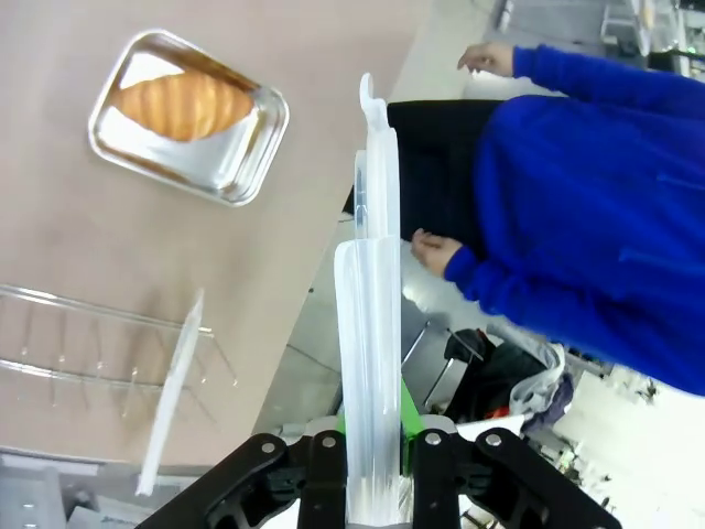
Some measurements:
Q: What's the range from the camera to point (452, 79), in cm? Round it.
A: Approximately 185 cm
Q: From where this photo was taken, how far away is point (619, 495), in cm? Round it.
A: Approximately 322 cm
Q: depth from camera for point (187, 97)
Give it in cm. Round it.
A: Approximately 33 cm
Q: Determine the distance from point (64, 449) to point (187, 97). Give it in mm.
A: Approximately 447 mm
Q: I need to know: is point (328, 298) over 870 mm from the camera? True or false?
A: True
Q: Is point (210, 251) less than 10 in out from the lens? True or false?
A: False
